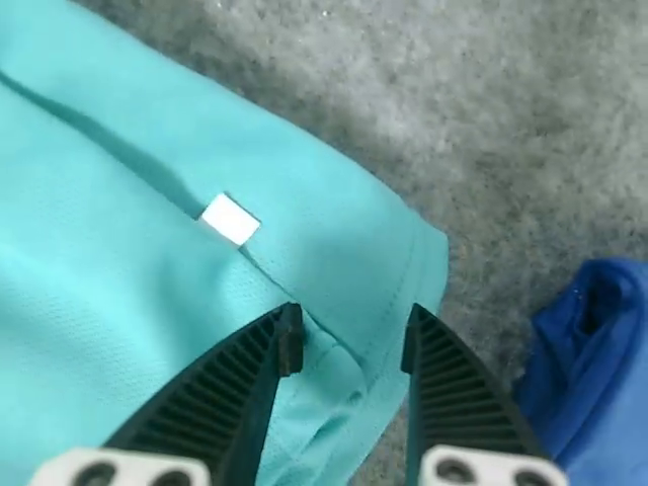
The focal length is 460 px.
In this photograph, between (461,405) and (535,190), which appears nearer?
(461,405)

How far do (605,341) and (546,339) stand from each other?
0.028 meters

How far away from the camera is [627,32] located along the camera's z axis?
0.493 feet

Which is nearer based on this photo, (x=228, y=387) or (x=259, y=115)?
(x=228, y=387)

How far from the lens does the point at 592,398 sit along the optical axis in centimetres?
12.6

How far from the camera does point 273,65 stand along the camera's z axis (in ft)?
0.459

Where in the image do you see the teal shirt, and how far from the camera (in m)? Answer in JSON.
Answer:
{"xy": [153, 303], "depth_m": 0.120}

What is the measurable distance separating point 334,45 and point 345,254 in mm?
65

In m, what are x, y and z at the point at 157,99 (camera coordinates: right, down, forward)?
(-0.045, -0.037, 0.117)

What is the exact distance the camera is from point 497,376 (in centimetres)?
17.1

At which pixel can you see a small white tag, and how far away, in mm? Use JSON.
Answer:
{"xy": [230, 220], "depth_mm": 124}

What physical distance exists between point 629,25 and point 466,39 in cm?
5.6

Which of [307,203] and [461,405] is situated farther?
[307,203]

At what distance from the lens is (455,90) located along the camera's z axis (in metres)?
0.148

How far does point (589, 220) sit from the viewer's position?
0.163m

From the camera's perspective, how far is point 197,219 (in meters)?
0.123

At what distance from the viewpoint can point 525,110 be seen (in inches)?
5.98

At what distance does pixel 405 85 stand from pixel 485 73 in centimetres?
2.7

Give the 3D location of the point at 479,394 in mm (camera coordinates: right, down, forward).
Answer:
(29, 31, 93)
